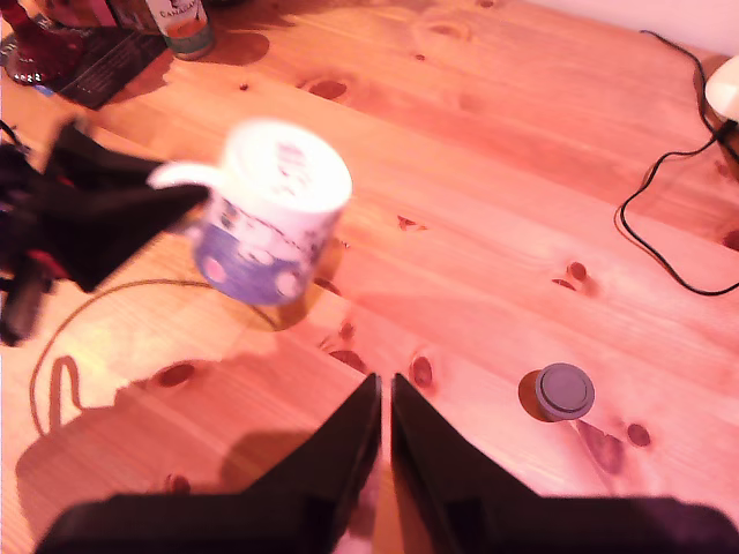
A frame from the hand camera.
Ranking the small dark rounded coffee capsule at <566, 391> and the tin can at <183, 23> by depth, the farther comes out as the tin can.
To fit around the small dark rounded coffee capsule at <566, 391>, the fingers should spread 3.5cm.
